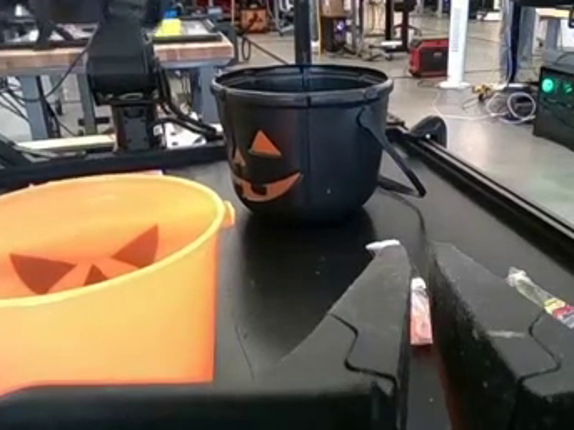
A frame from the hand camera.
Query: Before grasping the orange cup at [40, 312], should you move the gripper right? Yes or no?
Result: no
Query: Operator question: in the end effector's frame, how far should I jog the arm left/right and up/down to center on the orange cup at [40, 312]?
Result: left by 13.6 cm / down by 6.3 cm
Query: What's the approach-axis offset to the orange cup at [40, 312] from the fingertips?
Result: about 8.1 cm
